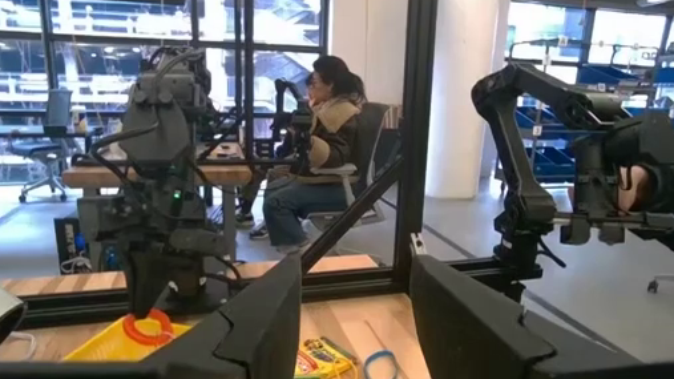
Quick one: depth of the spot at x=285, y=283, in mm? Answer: around 86 mm
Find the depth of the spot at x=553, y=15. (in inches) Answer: around 184.2 in
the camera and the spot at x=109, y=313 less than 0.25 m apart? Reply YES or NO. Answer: NO
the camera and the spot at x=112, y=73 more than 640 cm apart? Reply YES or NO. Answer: NO
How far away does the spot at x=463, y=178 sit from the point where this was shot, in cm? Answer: around 429.8 cm
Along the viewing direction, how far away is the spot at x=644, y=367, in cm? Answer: around 4.1 cm
